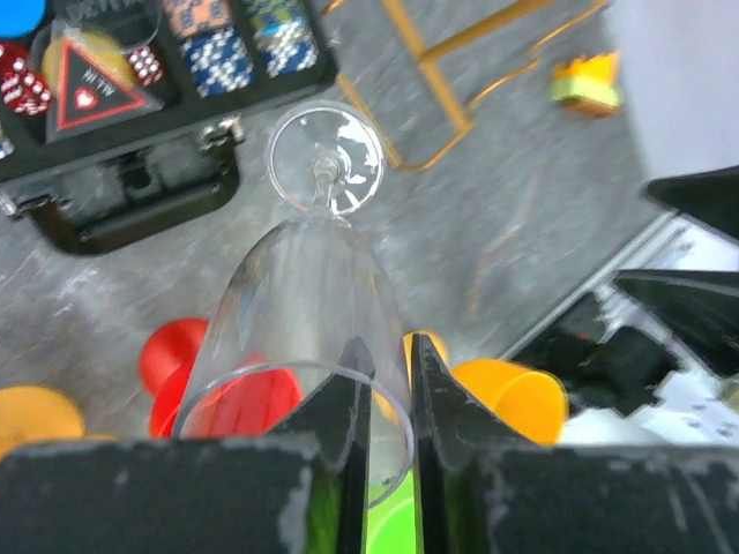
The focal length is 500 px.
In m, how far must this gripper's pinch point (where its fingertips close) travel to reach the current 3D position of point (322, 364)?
0.046

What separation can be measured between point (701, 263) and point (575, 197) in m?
0.289

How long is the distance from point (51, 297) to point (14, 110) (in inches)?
5.22

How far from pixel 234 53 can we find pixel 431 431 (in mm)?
333

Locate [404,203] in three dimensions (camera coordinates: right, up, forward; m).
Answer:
(0.036, 0.073, 0.494)

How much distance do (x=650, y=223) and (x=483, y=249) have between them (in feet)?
1.005

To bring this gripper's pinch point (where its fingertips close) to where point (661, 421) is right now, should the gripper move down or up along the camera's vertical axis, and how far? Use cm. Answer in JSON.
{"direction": "down", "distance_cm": 12.2}

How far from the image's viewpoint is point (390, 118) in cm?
47.5

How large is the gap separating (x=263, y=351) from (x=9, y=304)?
33.6 centimetres

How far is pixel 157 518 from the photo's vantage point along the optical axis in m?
0.031

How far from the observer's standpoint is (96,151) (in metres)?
0.329

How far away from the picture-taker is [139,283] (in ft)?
1.303

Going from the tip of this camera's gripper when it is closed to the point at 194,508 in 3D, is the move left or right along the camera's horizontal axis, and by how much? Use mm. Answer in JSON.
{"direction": "left", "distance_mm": 20}

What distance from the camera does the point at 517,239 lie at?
567mm

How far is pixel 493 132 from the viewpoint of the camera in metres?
0.531

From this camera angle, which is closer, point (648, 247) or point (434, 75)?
point (434, 75)

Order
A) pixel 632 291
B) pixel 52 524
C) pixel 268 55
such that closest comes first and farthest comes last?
pixel 52 524 → pixel 632 291 → pixel 268 55

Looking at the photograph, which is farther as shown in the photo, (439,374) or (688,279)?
(688,279)

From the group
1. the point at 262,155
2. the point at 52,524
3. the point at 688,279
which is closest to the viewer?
the point at 52,524

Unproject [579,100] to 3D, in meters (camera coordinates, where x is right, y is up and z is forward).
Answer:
(0.241, 0.202, 0.554)

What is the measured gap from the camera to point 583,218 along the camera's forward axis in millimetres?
612

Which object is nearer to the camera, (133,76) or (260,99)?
(133,76)

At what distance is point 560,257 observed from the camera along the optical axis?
60.2 cm

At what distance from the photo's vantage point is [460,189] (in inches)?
20.48

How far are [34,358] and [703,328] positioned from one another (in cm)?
43.7

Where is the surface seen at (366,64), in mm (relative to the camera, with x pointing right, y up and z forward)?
(-2, 195, 456)

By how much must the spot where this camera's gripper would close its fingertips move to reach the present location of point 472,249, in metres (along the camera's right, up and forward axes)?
(0.104, 0.049, 0.390)
